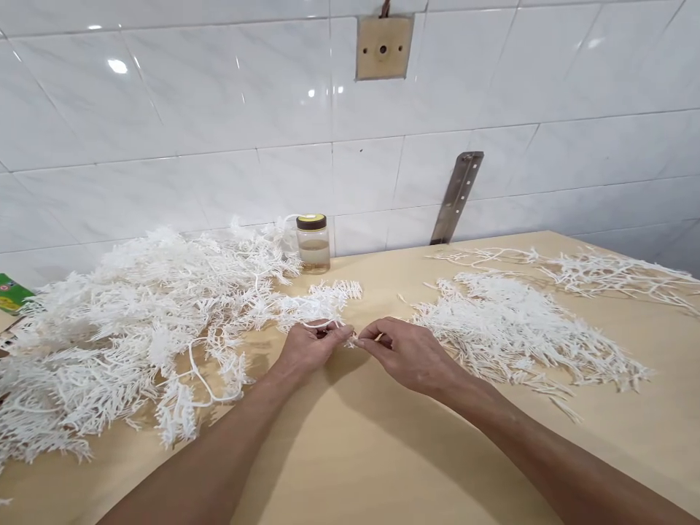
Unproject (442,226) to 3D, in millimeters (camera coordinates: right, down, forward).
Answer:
(241, -129, 689)

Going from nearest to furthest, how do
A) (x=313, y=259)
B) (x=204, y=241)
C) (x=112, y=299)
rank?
(x=112, y=299) < (x=204, y=241) < (x=313, y=259)

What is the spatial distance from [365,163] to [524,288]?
459 mm

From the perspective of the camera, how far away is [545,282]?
0.585 m

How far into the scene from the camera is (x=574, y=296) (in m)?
0.558

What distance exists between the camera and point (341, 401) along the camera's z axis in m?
0.312

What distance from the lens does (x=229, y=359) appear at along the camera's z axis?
11.85 inches

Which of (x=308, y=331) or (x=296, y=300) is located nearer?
(x=308, y=331)

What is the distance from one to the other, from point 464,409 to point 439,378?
3.8 cm

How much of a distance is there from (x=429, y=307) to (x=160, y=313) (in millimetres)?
463

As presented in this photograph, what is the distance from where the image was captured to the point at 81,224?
388 mm

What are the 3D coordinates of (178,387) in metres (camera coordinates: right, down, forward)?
(-0.232, 0.229, 0.274)

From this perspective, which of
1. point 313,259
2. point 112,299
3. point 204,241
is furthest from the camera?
point 313,259

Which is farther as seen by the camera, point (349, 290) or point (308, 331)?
point (349, 290)

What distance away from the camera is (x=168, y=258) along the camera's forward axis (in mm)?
330

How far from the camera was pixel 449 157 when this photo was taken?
0.560 meters

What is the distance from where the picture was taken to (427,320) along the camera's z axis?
0.437m

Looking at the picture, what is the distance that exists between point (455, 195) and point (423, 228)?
0.121m

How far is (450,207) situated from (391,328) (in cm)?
49.2

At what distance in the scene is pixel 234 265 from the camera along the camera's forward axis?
429 mm

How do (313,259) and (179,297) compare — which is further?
(313,259)

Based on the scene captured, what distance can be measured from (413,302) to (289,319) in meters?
0.255

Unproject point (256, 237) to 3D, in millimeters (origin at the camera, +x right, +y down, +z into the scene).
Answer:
(-207, -74, 487)
